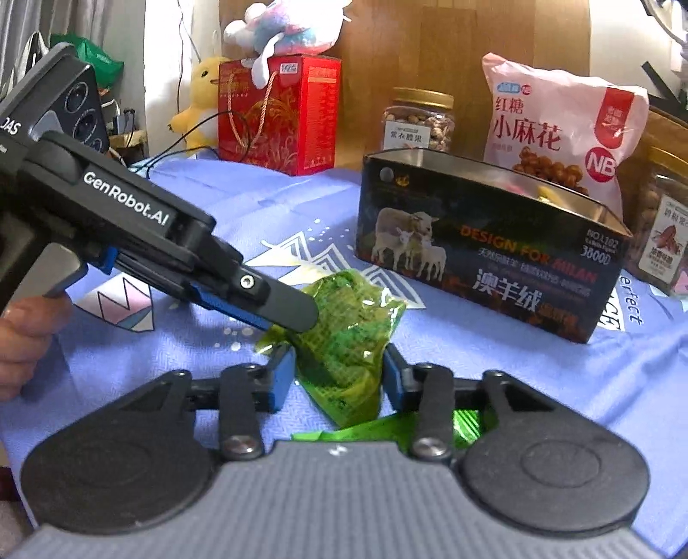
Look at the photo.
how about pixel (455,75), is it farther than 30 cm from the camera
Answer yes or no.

Yes.

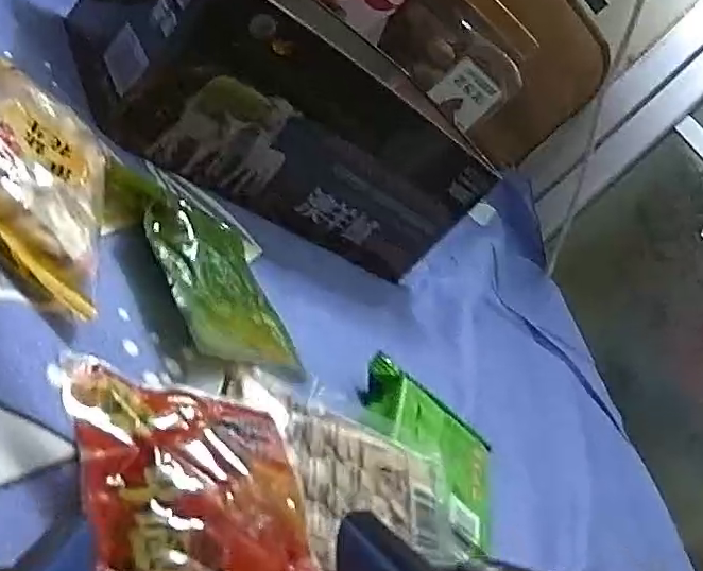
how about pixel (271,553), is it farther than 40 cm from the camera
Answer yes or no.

No.

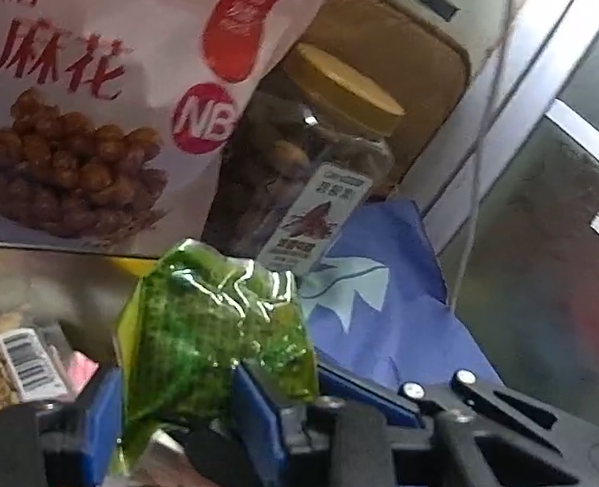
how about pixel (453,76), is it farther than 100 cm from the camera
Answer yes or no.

No.

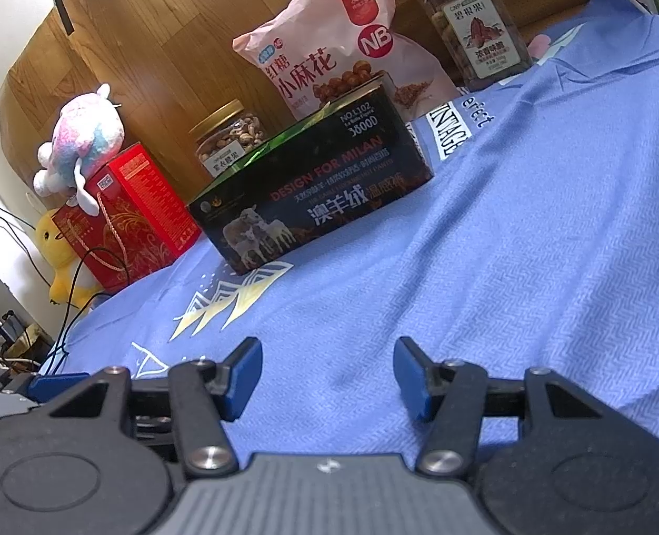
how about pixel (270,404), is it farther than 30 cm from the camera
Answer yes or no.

No.

